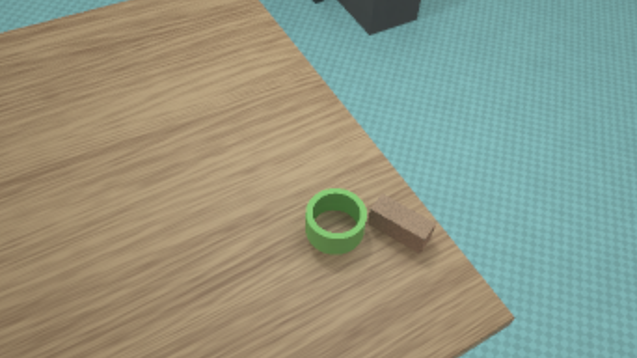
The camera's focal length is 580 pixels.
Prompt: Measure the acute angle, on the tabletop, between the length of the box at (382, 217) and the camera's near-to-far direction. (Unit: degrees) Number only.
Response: 58

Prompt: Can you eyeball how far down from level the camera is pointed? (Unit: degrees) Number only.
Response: 52

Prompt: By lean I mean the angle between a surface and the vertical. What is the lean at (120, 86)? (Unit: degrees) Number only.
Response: 90

